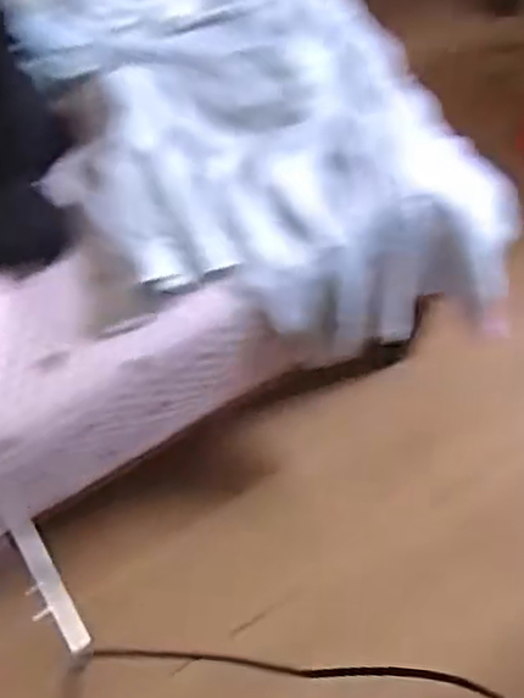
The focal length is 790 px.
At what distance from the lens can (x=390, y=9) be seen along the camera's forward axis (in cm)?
171.2

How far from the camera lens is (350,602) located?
62.94 inches

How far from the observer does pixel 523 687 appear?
5.393ft

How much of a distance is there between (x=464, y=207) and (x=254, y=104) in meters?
0.292

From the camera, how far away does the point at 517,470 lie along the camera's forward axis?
5.538ft

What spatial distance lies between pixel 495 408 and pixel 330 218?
93.7cm

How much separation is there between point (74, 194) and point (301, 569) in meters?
0.966

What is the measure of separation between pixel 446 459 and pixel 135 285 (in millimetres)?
947

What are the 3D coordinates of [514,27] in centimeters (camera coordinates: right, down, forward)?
(50.5, -64.0, 161.1)

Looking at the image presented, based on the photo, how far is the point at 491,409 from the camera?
168.3cm

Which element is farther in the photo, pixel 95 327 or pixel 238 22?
pixel 238 22

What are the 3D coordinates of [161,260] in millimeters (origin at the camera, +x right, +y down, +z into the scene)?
(-106, -93, 842)

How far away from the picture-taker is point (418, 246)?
0.937 metres

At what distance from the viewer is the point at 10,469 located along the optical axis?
0.806 metres

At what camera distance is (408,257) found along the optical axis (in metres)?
0.939

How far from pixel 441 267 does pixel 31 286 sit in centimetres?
49.8

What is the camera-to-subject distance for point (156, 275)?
0.834 m

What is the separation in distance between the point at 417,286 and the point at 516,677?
109.6cm

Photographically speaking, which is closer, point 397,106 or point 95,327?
point 95,327

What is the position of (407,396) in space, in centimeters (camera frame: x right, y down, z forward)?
(28.6, 9.4, 154.4)

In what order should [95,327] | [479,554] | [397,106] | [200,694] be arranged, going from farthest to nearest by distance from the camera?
[479,554] > [200,694] > [397,106] > [95,327]

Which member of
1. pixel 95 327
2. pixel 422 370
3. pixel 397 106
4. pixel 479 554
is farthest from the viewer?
pixel 479 554

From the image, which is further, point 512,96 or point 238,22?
point 512,96
